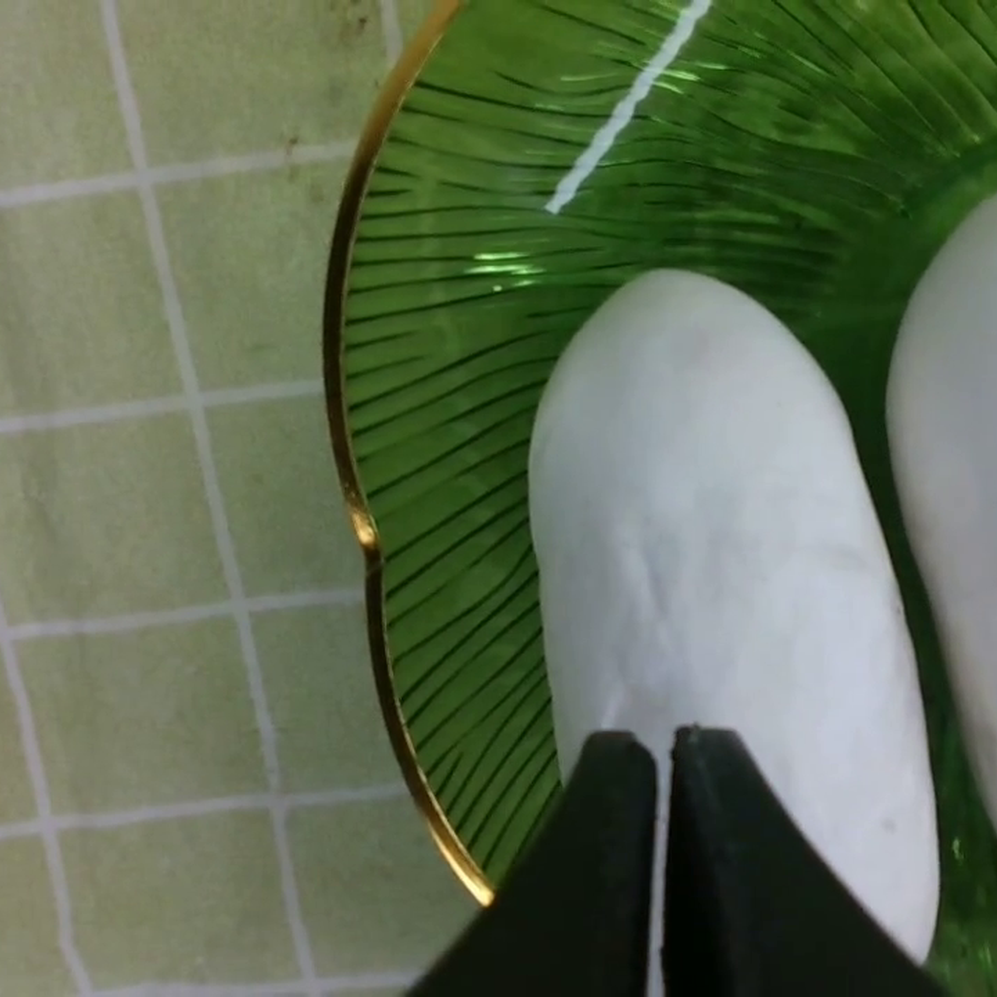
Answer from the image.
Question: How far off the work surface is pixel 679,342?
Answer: about 38 millimeters

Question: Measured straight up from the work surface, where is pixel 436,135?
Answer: about 30 millimeters

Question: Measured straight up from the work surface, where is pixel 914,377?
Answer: about 33 millimeters

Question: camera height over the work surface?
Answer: about 214 millimeters

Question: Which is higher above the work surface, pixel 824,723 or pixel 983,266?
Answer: pixel 824,723

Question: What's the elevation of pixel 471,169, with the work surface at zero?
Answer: about 22 millimeters

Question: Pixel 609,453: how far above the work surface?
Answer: about 47 millimeters

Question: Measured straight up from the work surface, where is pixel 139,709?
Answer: about 0 millimeters

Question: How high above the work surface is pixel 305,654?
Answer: about 0 millimeters

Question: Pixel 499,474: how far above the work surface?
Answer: about 16 millimeters

